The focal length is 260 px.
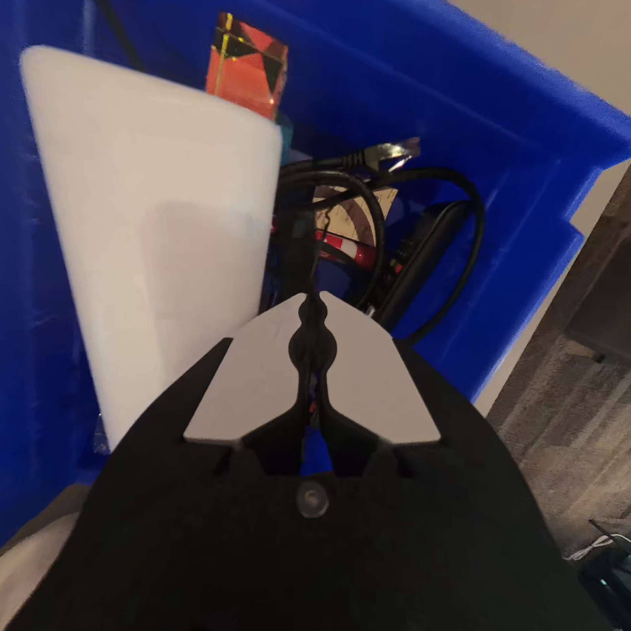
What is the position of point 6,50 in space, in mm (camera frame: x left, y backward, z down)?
(95, -82, -82)

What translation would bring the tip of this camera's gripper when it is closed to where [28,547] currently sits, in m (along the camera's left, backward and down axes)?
(0.240, -0.079, 0.204)

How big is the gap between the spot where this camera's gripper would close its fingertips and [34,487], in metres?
0.196

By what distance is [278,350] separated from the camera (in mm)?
89

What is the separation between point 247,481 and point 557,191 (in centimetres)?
15.4

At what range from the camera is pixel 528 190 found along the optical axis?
0.401 feet

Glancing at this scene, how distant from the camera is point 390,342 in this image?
9.3 cm

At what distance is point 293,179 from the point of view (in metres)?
0.138

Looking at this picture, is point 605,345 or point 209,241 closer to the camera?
point 209,241

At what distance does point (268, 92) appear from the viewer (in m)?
0.107

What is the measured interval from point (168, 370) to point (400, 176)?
0.152m

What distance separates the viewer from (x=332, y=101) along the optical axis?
0.413 ft

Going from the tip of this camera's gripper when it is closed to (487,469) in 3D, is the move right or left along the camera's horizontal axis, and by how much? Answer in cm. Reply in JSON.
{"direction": "right", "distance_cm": 3.8}

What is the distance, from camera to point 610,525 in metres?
1.644

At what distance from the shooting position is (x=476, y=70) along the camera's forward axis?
85mm

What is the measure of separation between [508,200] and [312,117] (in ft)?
0.363

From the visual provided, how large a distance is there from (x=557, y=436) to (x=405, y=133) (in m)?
1.762

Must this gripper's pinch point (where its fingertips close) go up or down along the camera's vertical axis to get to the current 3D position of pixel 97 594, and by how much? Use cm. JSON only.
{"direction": "down", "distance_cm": 5.1}

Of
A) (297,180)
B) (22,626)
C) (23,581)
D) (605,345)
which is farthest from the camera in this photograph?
(605,345)

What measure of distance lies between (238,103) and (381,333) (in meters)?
0.109

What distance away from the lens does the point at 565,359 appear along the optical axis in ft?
3.665

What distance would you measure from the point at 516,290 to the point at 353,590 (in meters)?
0.126

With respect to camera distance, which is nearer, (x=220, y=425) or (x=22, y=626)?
(x=22, y=626)

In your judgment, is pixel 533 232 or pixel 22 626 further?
pixel 533 232

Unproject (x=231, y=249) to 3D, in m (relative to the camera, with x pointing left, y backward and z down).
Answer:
(0.028, -0.089, -0.022)

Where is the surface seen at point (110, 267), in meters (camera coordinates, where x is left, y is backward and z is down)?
(0.062, -0.081, -0.015)

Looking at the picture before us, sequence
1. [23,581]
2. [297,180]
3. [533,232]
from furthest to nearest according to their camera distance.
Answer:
[23,581]
[297,180]
[533,232]
